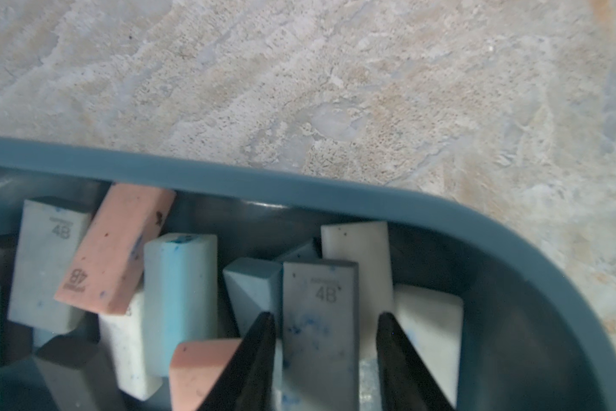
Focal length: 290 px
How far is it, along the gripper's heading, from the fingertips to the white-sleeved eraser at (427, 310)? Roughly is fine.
9 millimetres
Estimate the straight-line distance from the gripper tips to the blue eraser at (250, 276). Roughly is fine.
31 millimetres
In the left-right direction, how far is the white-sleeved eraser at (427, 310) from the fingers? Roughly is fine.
right 36 millimetres
